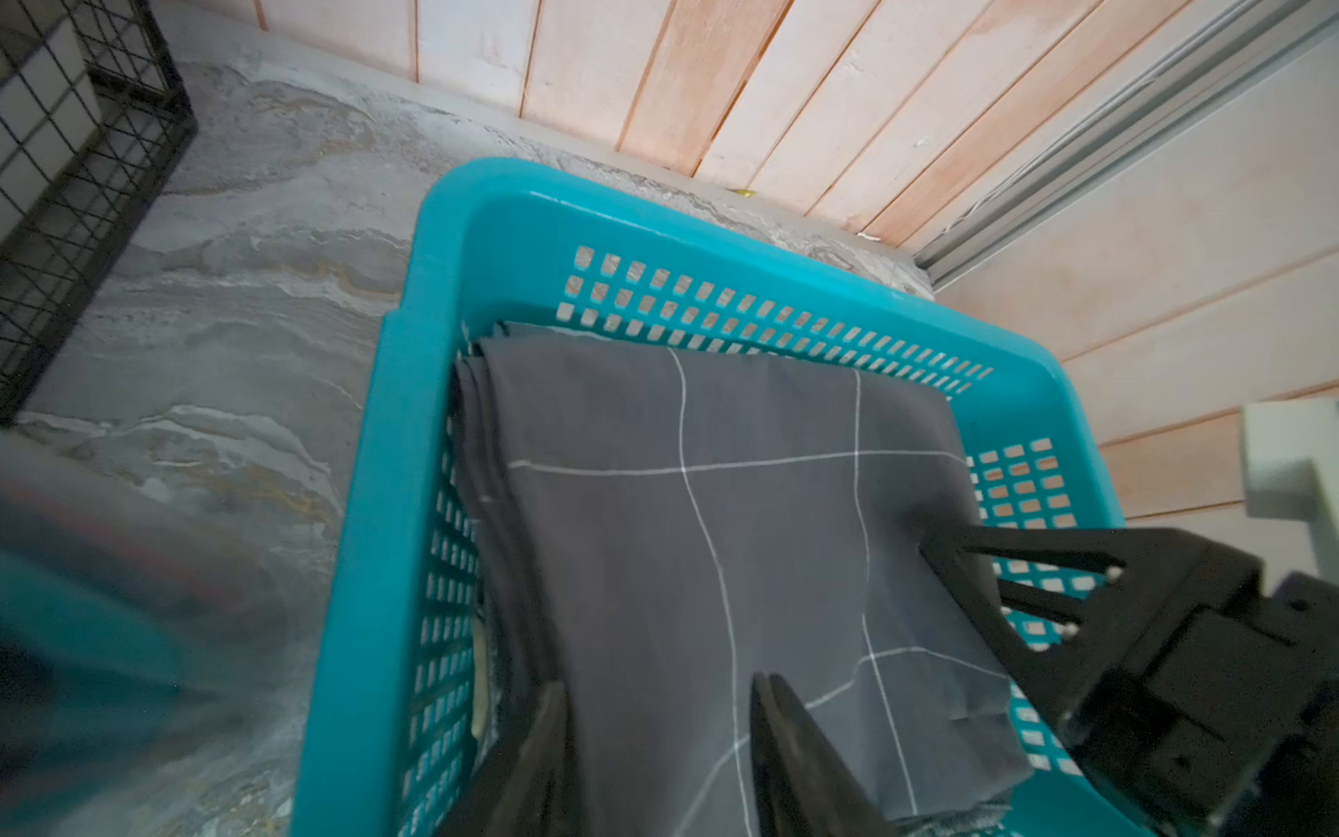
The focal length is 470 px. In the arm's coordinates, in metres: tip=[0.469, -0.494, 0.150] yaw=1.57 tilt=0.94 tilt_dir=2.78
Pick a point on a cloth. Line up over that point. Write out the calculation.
Cloth: at (699, 498)
Where the gripper would land: (595, 674)
Gap right in the picture ≈ 0.038 m
Gap up in the picture ≈ 0.051 m
Picture right, in the arm's axes = (cos(yaw), sin(yaw)) = (cos(1.57), sin(1.57)) = (0.001, 1.000)
Picture up, in the arm's axes = (-sin(yaw), cos(yaw)) = (-1.000, 0.001)
Move = gap right * picture right + gap up * picture up = 0.038 * (0.001, 1.000) + 0.051 * (-1.000, 0.001) = (-0.051, 0.038) m
Goal = tip + move = (0.469, -0.494) + (-0.051, 0.038) = (0.418, -0.456) m
Distance to move = sqrt((-0.051)^2 + 0.038^2) = 0.064 m
Already lined up (within 0.02 m)? 0.064 >= 0.02, so no
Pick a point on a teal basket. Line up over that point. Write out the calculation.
Teal basket: at (537, 245)
Where the gripper would land: (595, 674)
Gap right in the picture ≈ -0.029 m
Gap up in the picture ≈ 0.129 m
Picture right, in the arm's axes = (cos(yaw), sin(yaw)) = (cos(1.57), sin(1.57)) = (0.001, 1.000)
Picture up, in the arm's axes = (-sin(yaw), cos(yaw)) = (-1.000, 0.001)
Move = gap right * picture right + gap up * picture up = -0.029 * (0.001, 1.000) + 0.129 * (-1.000, 0.001) = (-0.129, -0.029) m
Goal = tip + move = (0.469, -0.494) + (-0.129, -0.029) = (0.340, -0.523) m
Distance to move = sqrt((-0.129)^2 + (-0.029)^2) = 0.132 m
Already lined up (within 0.02 m)? 0.132 >= 0.02, so no
